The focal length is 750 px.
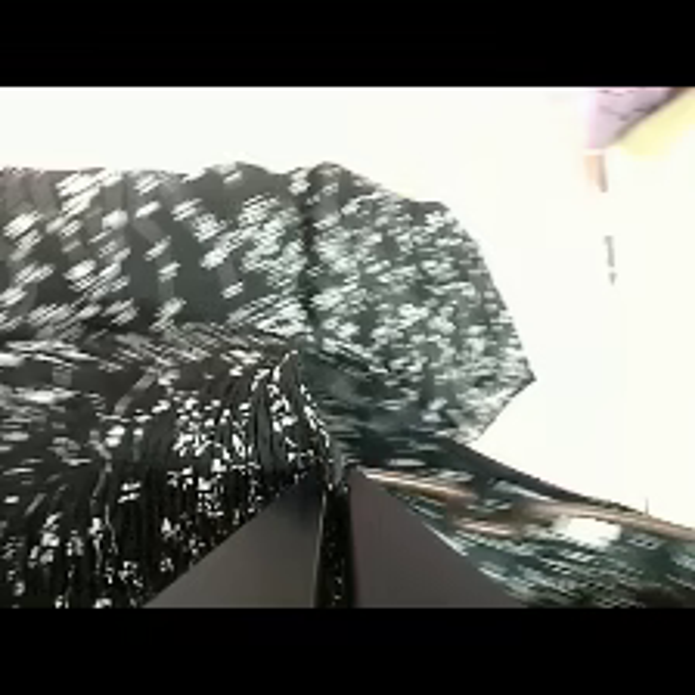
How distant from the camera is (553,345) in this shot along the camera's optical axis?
0.759 metres

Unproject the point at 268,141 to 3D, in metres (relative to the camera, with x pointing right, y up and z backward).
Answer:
(-0.034, 0.134, -0.455)

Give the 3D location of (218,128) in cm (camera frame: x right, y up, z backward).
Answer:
(-6.0, 13.1, -42.2)

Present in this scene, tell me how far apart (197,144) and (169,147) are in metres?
0.021

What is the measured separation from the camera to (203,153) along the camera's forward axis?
0.410 metres

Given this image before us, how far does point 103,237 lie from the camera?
0.295 m

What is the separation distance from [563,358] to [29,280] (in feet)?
2.007

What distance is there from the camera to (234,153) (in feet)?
1.409

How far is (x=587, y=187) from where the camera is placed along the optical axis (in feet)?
2.902

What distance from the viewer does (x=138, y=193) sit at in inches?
11.97

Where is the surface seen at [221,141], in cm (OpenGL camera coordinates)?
(-5.8, 12.4, -42.3)

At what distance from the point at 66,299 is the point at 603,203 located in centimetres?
78.4

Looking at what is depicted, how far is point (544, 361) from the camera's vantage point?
29.06 inches

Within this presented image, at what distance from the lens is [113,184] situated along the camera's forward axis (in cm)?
29.8

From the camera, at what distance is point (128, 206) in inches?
11.87
